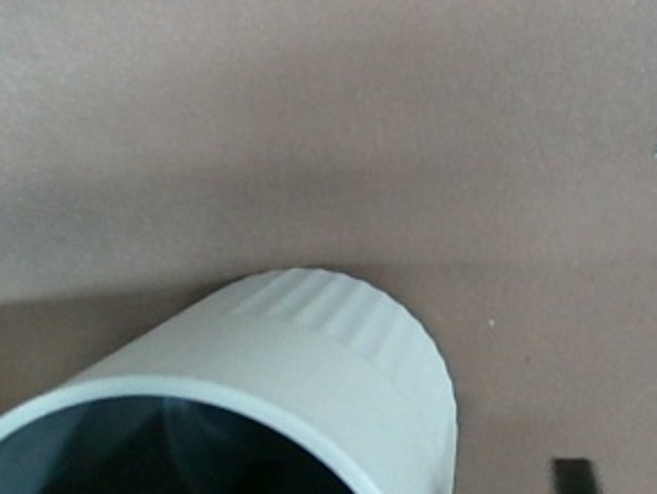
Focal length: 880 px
### What's the depth to point (127, 398)? Give it in centimetres. Answer in JSON.
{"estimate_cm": 20.7}

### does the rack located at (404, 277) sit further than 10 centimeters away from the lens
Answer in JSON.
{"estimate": null}

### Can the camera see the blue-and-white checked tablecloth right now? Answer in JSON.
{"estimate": false}

### cup visible? Answer in JSON.
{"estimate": true}

